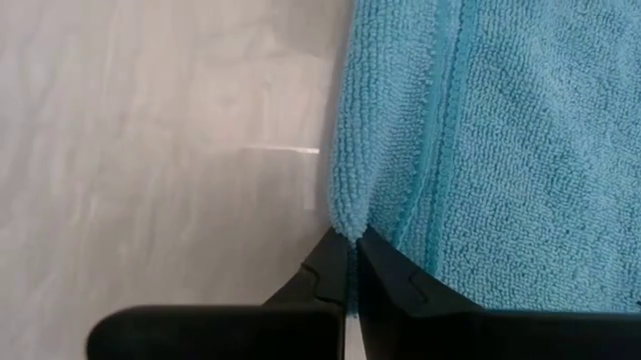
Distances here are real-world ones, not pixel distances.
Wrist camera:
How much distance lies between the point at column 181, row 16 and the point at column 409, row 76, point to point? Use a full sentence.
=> The point at column 409, row 76 lies at a distance from the point at column 181, row 16 of about 0.08 m.
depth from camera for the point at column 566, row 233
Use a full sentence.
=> The distance from the camera to the point at column 566, row 233 comes out to 0.13 m.
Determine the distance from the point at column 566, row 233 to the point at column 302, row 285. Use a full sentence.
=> From the point at column 566, row 233 to the point at column 302, row 285 it is 0.12 m.
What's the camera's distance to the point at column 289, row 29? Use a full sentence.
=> The distance between the lens and the point at column 289, row 29 is 0.11 m.
